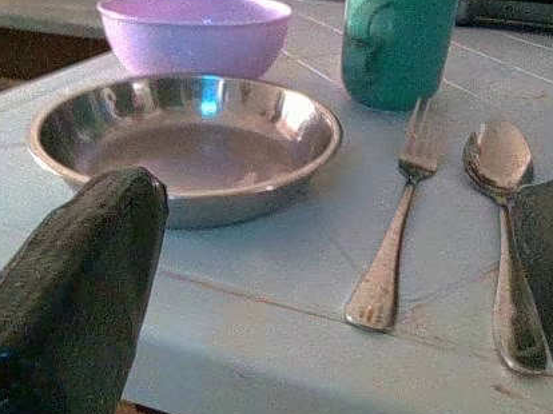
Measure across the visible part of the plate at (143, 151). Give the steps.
True size ≈ 14.0 cm
Endpoints: (31, 151), (335, 151)
Size in pixels = 335 - 31 = 304 px
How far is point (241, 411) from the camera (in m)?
0.187
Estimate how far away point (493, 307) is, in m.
0.207
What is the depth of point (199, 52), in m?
0.359
